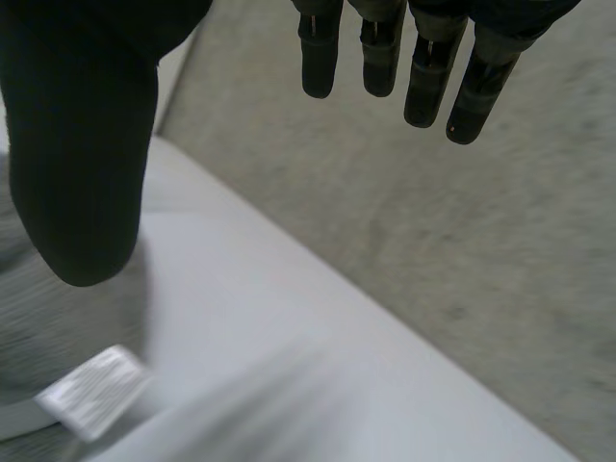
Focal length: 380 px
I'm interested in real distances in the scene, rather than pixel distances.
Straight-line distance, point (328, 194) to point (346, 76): twenty-two centimetres.
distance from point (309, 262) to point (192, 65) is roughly fifty-five centimetres
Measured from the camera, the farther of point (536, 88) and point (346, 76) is point (346, 76).
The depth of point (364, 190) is sixty-eight centimetres.
